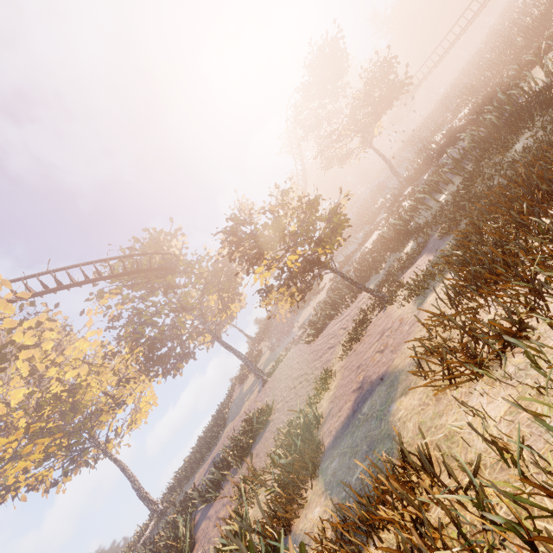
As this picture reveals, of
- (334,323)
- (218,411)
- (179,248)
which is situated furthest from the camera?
(218,411)

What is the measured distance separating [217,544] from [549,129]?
1712cm

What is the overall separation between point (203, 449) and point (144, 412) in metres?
9.10

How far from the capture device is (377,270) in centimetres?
1559

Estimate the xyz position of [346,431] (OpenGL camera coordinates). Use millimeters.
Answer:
(1522, -3394, -6051)

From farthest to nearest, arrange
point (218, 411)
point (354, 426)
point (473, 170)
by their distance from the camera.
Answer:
point (218, 411) → point (473, 170) → point (354, 426)

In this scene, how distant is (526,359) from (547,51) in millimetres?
21337

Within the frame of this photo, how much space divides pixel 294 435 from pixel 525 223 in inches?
300

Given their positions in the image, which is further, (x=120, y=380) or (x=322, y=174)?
(x=322, y=174)

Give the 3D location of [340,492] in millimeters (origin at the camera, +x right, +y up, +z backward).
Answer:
(1020, -3477, -4441)

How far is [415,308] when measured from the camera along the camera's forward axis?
23.3 ft

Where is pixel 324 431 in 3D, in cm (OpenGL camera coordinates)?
(134, -435, -775)

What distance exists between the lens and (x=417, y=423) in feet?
11.9

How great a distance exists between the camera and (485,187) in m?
8.83

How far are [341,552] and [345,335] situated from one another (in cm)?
1042

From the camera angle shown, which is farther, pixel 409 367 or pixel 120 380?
pixel 120 380

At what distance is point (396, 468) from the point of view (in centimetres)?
314

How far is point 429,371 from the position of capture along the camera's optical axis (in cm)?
400

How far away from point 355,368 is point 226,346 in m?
19.8

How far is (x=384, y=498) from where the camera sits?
9.25ft

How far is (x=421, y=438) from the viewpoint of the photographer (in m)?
3.36

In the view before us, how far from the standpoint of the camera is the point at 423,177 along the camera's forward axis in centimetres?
2302

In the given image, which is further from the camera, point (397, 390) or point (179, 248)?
point (179, 248)
